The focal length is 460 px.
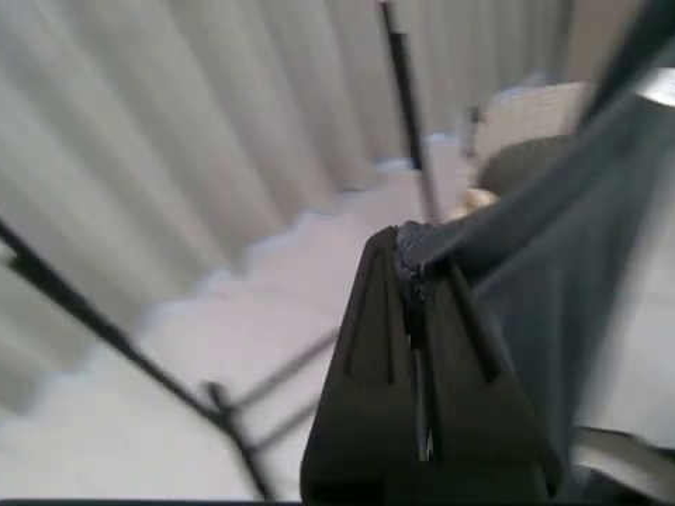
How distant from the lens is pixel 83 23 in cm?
106.5

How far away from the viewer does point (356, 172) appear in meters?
1.669

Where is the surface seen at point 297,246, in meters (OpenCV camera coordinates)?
(-0.140, -0.022, 1.640)

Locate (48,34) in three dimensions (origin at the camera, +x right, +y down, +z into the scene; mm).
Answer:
(-642, -488, 1044)

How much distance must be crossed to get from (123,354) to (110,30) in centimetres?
77.4

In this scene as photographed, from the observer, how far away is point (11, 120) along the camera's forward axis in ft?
3.581

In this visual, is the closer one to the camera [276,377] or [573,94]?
[573,94]

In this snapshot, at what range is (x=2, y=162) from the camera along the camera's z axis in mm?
1126

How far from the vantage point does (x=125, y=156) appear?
4.156ft

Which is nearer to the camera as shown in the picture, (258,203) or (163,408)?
(163,408)

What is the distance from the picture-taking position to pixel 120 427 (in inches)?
52.30

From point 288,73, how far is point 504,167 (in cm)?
67.6

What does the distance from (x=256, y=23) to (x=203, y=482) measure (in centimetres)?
120.2

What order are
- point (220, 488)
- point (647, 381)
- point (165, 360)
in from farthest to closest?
point (165, 360) → point (220, 488) → point (647, 381)

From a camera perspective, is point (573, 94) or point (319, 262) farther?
point (319, 262)

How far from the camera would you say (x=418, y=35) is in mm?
1536

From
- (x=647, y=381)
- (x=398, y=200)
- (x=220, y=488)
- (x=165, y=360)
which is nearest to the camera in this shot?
(x=647, y=381)

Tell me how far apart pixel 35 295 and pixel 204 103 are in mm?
732

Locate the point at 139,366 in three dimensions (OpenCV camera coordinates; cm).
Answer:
(-37.2, 21.5, 87.9)

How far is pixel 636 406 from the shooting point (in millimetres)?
973

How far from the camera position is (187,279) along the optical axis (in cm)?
156.6

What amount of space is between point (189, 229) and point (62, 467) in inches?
29.56

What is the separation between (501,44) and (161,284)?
154.7cm
